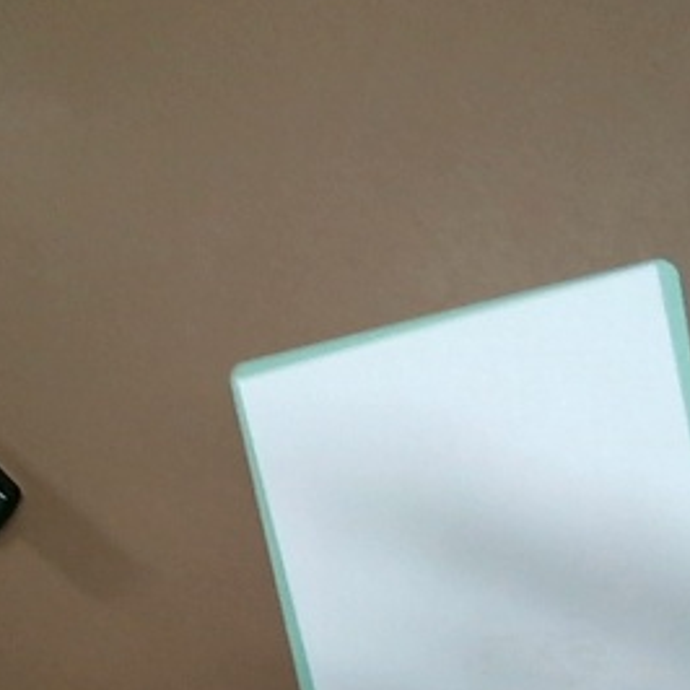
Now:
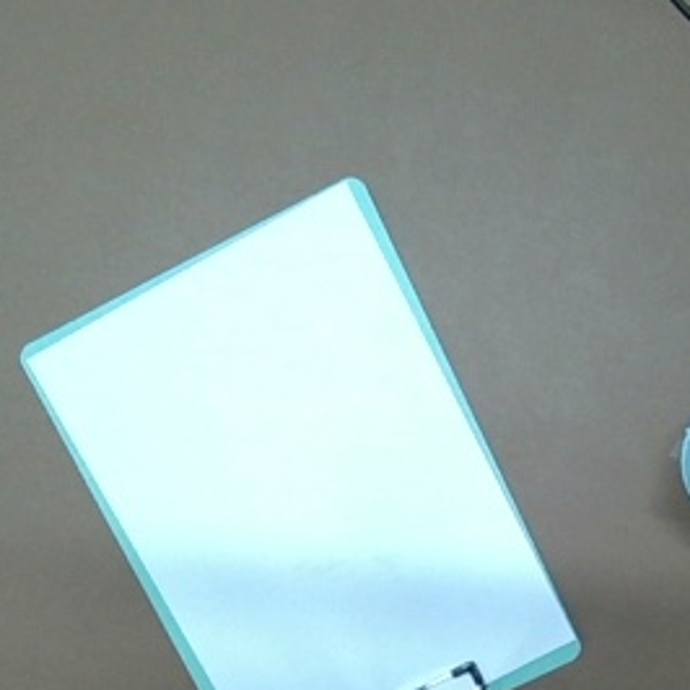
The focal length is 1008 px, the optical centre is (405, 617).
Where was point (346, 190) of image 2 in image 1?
[653, 274]
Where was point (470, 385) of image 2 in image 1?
out of view
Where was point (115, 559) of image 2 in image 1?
[273, 621]
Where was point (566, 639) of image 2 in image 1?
out of view
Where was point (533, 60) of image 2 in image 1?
out of view
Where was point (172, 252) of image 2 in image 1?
[429, 299]
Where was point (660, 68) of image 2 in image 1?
out of view
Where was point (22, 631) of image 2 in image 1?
[156, 668]
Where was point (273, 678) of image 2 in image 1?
out of view
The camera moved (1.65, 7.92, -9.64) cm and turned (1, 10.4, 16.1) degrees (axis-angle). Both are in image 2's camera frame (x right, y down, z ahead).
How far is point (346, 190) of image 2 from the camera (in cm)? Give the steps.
Same point in image 1: (653, 274)
Lens distortion: small
With the camera's turn undone = (653, 274) rotated by (-1, -10.4, -16.1) degrees = (368, 271)
Disparity in y = 271 - 190 = 81 px
Pixels from centre = 271 - 617 = -346 px
Depth = (focal length * move down - pixels from centre * move ahead) / disparity = (1008 * 7.92 - (-346) * (-9.64)) / 81 = (7983.36 - 3335.44) / 81 = 4647.92 / 81 = 57.4 cm
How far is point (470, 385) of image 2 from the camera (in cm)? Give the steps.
Same point in image 1: out of view, so can't triangulate
Depth ~ 58.6 cm
